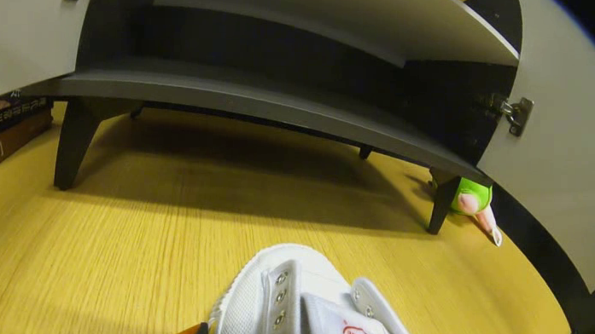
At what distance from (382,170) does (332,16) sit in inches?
13.38

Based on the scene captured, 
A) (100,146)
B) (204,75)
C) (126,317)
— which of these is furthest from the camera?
(100,146)

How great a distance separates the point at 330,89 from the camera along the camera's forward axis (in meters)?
0.487

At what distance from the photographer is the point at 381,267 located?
0.249 m

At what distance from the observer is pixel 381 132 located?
230mm

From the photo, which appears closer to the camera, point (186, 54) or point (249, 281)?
point (249, 281)

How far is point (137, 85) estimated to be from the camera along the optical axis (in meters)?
0.155

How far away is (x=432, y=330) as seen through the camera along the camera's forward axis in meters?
0.187

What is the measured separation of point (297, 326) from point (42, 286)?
0.173 metres

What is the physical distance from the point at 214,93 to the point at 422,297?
27.7 centimetres

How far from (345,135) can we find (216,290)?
0.550 feet

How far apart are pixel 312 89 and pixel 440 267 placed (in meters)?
0.323

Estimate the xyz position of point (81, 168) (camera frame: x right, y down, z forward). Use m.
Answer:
(-0.236, -0.010, 0.235)

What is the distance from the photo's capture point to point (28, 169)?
0.651 ft

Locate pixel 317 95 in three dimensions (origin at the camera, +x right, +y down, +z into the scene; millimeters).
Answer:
(27, -98, 322)

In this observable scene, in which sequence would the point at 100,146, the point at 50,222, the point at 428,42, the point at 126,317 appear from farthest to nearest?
the point at 428,42 → the point at 100,146 → the point at 50,222 → the point at 126,317

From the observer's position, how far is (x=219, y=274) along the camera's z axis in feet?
0.595

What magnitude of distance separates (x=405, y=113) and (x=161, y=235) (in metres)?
0.457

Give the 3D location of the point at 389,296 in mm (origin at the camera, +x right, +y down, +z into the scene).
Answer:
(90, 129, 214)

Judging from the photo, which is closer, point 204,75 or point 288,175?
point 204,75

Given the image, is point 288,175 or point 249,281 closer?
point 249,281

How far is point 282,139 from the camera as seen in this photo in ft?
1.648

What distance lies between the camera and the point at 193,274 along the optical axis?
17.2 cm
